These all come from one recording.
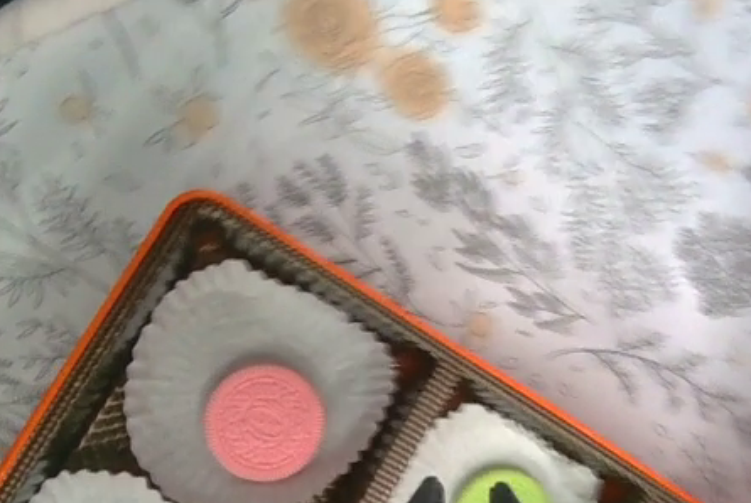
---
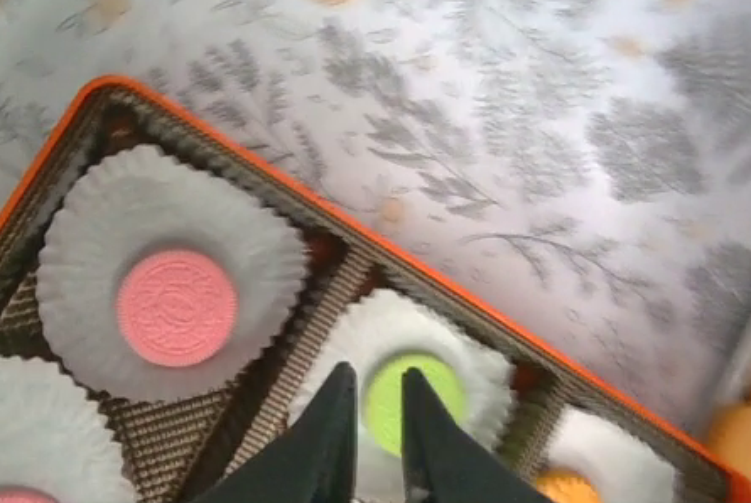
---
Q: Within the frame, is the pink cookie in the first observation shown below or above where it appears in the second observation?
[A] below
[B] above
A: A
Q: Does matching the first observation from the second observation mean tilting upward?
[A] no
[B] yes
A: B
